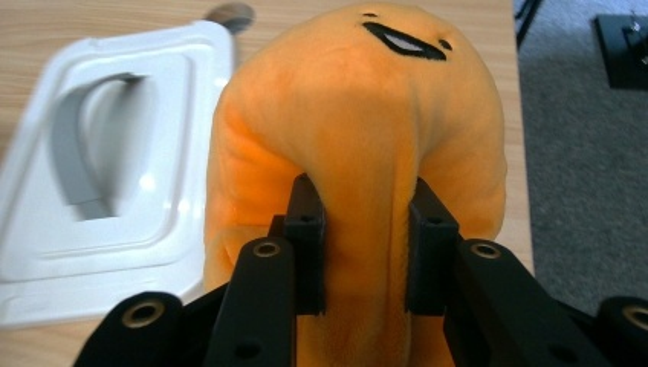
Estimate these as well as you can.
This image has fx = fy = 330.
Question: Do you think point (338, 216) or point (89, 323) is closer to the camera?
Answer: point (338, 216)

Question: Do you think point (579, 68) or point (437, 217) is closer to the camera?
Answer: point (437, 217)

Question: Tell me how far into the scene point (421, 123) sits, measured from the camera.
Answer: 0.089 metres

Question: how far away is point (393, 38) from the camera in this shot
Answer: 0.093 metres

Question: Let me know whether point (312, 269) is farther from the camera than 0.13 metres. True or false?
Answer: false

